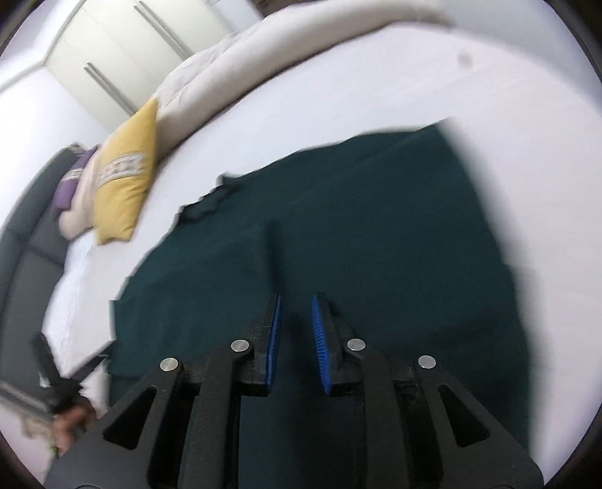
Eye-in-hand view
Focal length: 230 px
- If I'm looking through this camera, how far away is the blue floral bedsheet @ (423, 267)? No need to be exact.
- I don't see the blue floral bedsheet anywhere in the frame.
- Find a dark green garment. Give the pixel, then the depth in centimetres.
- (358, 233), 16cm
